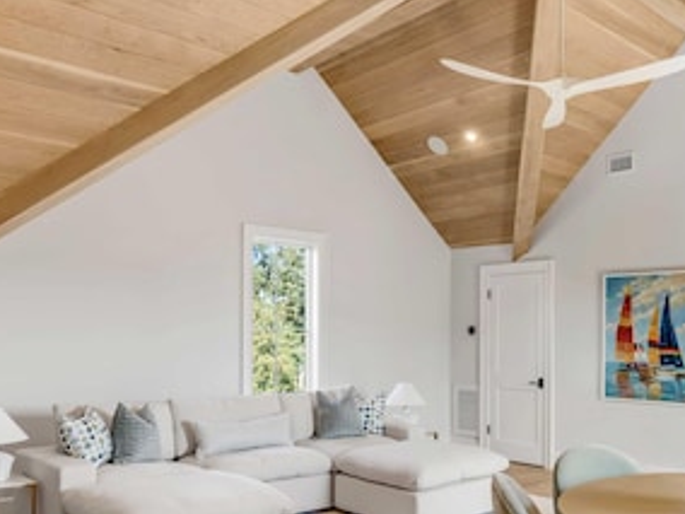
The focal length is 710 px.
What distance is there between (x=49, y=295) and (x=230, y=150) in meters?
1.88

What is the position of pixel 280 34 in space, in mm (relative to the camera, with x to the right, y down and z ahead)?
(-274, -1076, 3716)

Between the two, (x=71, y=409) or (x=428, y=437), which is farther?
(x=428, y=437)

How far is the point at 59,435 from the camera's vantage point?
462 cm

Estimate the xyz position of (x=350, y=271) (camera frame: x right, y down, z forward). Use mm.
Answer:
(113, 161, 7085)

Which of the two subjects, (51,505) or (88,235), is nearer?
(51,505)

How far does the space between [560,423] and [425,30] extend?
3798 millimetres

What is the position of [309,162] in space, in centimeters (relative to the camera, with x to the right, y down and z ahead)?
(-26, -85, 683)

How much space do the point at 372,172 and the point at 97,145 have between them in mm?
3777

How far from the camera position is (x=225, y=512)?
3.64 m

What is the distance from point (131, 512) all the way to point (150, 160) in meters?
3.15

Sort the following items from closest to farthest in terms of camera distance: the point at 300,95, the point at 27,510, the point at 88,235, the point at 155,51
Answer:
the point at 155,51 < the point at 27,510 < the point at 88,235 < the point at 300,95

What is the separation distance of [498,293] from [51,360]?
422 cm

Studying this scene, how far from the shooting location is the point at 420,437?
5.86 metres

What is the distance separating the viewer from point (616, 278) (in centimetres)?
624

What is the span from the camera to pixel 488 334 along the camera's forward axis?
7.41 metres

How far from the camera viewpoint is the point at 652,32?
18.1ft

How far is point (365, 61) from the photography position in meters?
6.43

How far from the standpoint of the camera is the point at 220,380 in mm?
6098

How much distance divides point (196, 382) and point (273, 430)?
38.8 inches

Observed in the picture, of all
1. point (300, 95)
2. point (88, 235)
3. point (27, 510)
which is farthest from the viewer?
point (300, 95)

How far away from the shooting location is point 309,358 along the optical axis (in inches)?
267

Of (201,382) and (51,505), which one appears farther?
(201,382)
